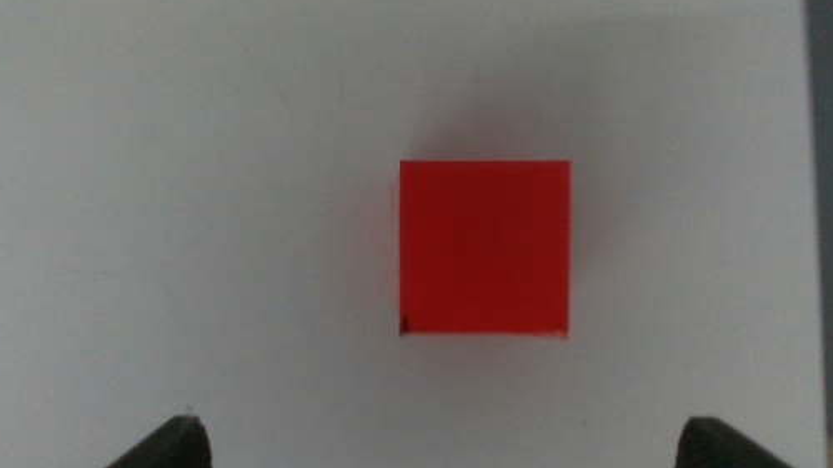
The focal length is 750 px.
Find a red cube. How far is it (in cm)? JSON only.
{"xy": [483, 209], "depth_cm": 21.2}
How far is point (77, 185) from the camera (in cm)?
25.8
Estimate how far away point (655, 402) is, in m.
0.269
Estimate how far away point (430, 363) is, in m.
0.265
